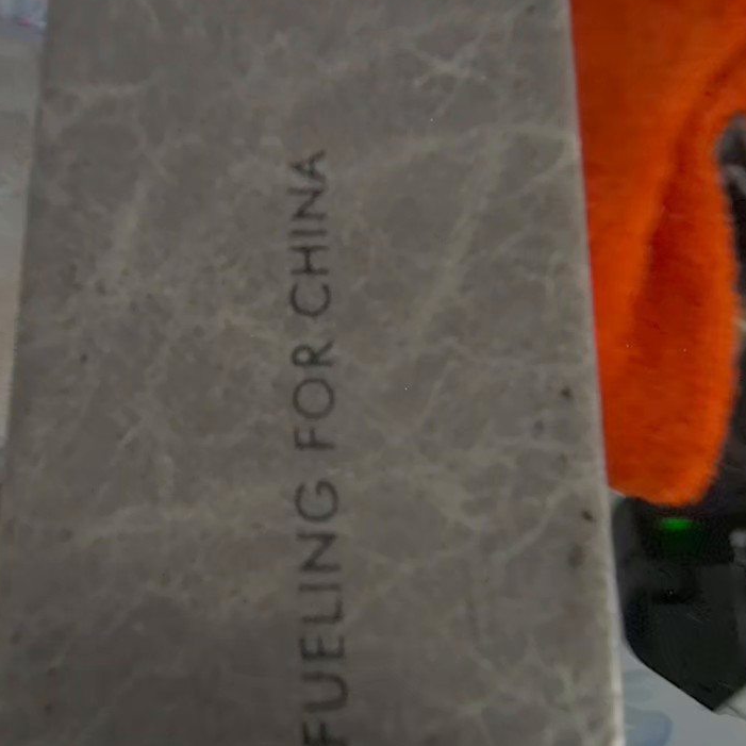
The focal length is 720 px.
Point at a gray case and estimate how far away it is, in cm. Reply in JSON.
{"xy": [301, 735], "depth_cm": 6.8}
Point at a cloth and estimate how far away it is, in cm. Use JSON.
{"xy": [727, 21], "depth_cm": 15.6}
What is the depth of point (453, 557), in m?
0.072
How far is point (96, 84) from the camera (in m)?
0.086
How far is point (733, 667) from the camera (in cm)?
29.9
